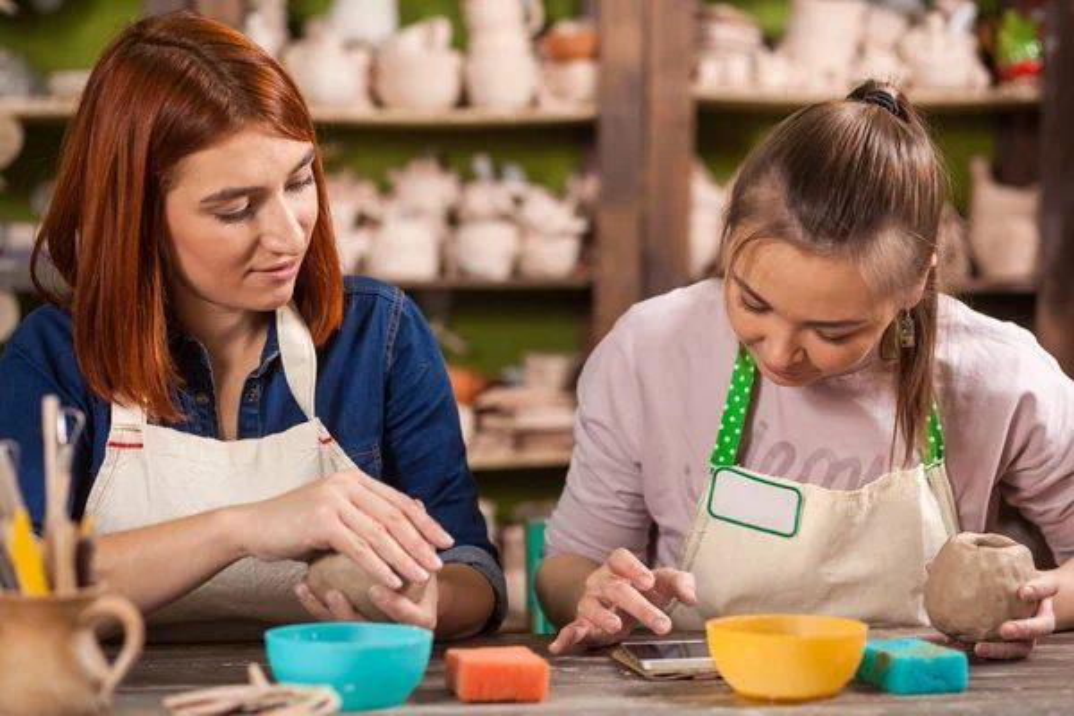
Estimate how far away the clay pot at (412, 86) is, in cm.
357.6
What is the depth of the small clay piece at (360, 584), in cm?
136.3
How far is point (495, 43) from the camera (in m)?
3.625
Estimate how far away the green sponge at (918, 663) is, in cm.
124.7
